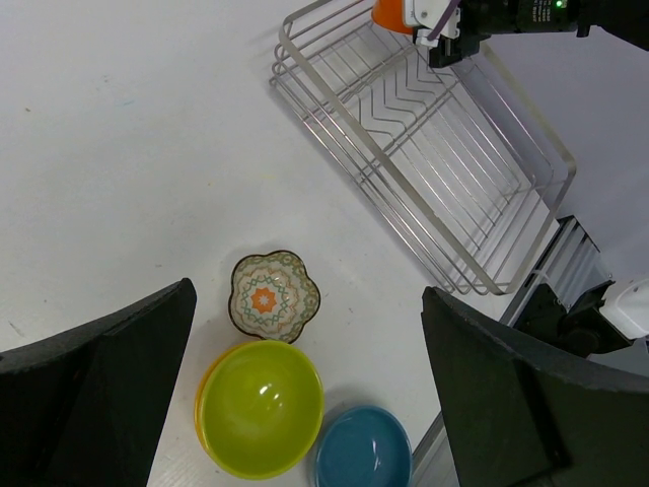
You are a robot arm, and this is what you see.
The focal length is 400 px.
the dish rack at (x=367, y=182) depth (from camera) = 55 cm
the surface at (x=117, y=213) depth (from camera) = 39 cm
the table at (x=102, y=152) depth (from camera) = 40 cm
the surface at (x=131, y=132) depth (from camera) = 42 cm
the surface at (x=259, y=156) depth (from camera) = 48 cm
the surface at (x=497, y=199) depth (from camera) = 66 cm
